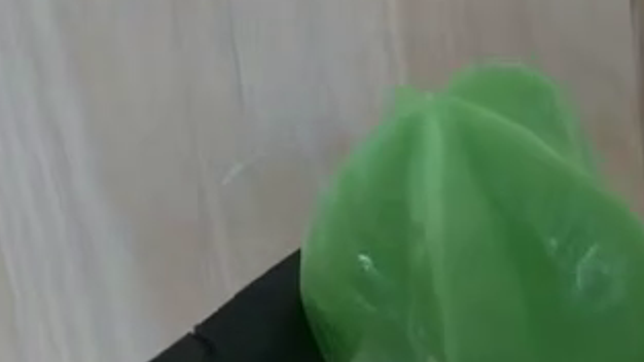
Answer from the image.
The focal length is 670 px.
### what is distance between the point at (x=618, y=235) and the point at (x=260, y=190)
Measure in millimetres.
About 86 millimeters

### Relative to the point at (x=618, y=235), how far back does the point at (x=31, y=293) sit, in millimetres?
About 85 millimeters

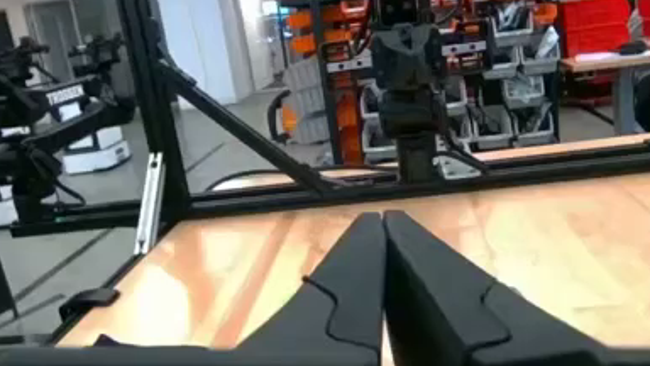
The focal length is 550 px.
### what is distance between the point at (x=41, y=302) and the point at (x=644, y=288)
Measure in millimetres.
About 2544 millimeters

### Relative to the point at (x=247, y=273), how far back does the point at (x=300, y=38) sit, in millimetres?
About 2278 millimeters

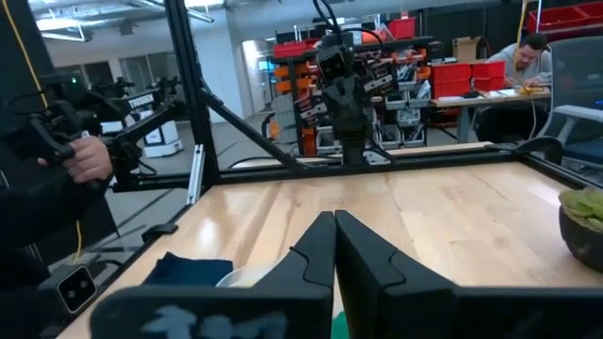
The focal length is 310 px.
### what is distance between the point at (x=35, y=59) and the point at (x=67, y=19)
Measure in millimetres.
About 3327 millimeters

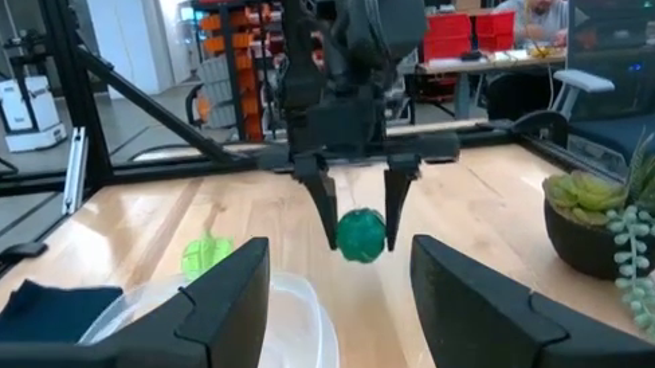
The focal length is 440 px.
### what is distance between the point at (x=446, y=269) and the point at (x=399, y=314)
Measure in millimetres.
About 295 millimeters

